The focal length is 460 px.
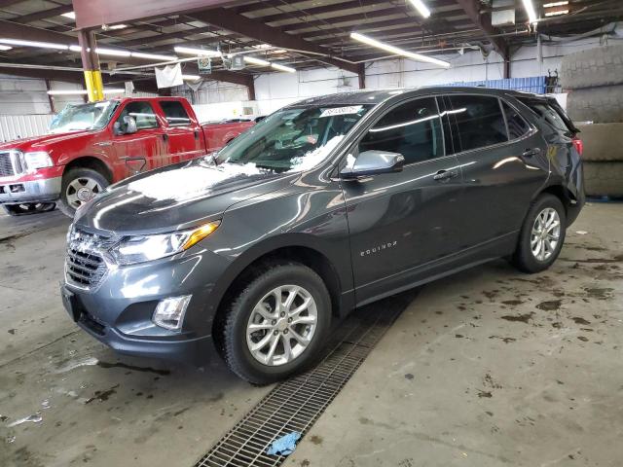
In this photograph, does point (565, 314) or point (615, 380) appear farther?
point (565, 314)

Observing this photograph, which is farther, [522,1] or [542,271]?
[522,1]

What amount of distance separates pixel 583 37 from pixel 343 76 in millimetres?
11409

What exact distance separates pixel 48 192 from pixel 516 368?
6.20m

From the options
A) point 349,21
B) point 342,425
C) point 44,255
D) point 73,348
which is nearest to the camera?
point 342,425

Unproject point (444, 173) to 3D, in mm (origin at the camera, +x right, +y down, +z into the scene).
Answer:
(906, -408, 3166)

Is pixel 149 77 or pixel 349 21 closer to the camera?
pixel 349 21

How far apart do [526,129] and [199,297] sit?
298cm

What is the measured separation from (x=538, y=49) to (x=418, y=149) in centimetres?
1883

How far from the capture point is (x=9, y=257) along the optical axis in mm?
5684

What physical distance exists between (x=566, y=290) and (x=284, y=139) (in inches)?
101

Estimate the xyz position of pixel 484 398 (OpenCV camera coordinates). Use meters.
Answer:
(0.90, 0.86, 2.43)

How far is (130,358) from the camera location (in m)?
3.02

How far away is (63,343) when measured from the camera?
3.31m

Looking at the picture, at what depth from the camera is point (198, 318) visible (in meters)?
2.31

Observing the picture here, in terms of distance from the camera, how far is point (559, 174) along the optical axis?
392 cm

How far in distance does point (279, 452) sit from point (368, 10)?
13.7m

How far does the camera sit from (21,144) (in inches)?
250

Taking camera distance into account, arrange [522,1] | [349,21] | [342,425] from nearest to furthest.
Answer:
[342,425] → [522,1] → [349,21]

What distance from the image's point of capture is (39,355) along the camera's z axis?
3.16 metres

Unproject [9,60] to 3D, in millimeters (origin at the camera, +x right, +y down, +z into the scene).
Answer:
(-12301, -7032, 18906)

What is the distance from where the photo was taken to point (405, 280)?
311 cm

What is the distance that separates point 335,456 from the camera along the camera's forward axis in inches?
81.9
